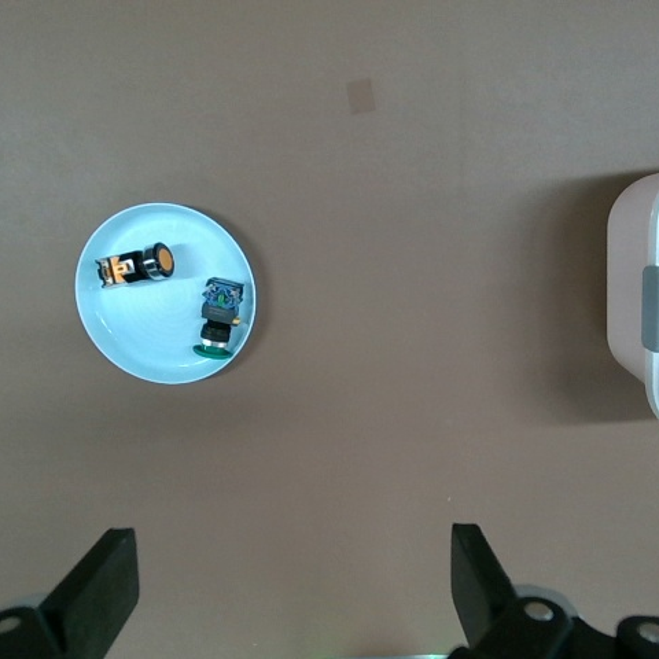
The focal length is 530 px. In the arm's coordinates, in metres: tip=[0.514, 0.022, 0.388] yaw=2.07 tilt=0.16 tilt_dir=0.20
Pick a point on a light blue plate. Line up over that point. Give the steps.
Light blue plate: at (144, 323)
Where the gripper would land: (339, 303)
Error right in the picture ≈ -0.207 m
Error up in the picture ≈ -0.018 m
Picture right, in the arm's axes = (cos(yaw), sin(yaw)) = (cos(2.07), sin(2.07)) = (-0.479, 0.878)
Picture up, in the arm's axes = (-sin(yaw), cos(yaw)) = (-0.878, -0.479)
Move = error right · picture right + error up · picture up = -0.207 · (-0.479, 0.878) + (-0.018) · (-0.878, -0.479) = (0.115, -0.173) m
Goal = tip + move = (0.514, 0.022) + (0.115, -0.173) = (0.629, -0.151) m
Length of the move = √(0.115² + (-0.173)²) = 0.208 m
Already lined up (within 0.02 m)? 0.208 ≥ 0.02, so no
